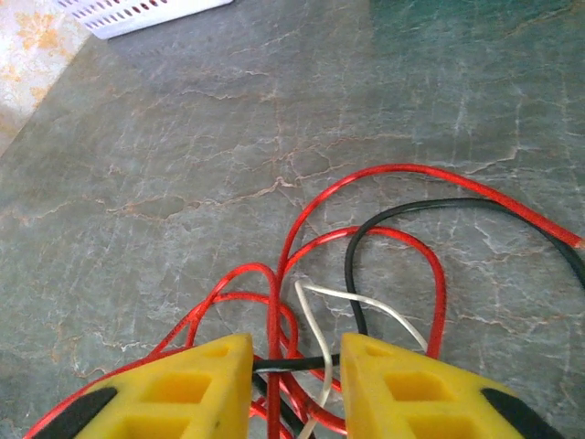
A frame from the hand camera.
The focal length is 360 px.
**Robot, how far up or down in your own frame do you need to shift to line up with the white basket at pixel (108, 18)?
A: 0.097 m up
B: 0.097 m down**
A

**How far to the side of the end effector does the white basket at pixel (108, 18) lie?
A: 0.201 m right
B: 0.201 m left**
B

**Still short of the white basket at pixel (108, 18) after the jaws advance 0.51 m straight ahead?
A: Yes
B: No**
B

